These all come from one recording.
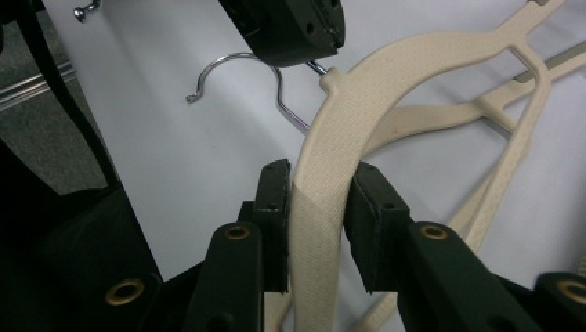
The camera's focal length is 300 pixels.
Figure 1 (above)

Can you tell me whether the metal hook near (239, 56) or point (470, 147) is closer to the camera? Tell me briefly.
That would be point (470, 147).

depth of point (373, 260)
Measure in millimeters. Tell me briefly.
It's roughly 72 mm from the lens.

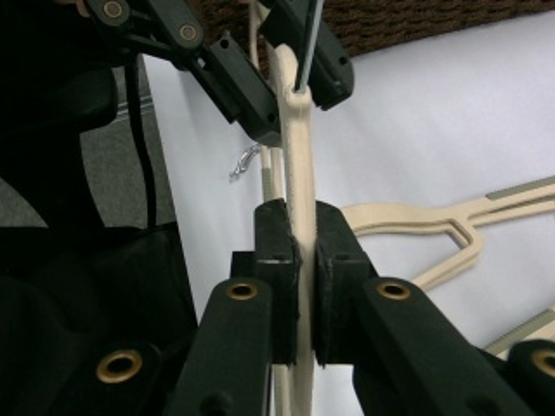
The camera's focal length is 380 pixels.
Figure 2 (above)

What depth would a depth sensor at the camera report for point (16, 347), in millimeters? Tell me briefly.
The camera is 248 mm from point (16, 347).

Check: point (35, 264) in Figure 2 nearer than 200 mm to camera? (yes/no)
no

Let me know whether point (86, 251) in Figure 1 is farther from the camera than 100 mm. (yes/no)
yes

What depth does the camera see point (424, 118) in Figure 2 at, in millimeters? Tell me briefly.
Around 308 mm.

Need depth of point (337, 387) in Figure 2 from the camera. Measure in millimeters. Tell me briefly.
It's about 202 mm away.

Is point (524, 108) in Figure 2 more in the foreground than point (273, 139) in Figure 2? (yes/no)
no

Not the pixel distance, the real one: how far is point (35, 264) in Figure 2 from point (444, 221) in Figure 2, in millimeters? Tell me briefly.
Close to 344 mm.

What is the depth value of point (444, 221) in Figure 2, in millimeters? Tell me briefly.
Looks like 251 mm.

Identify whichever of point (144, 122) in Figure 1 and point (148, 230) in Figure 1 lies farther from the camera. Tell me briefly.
That would be point (144, 122) in Figure 1.

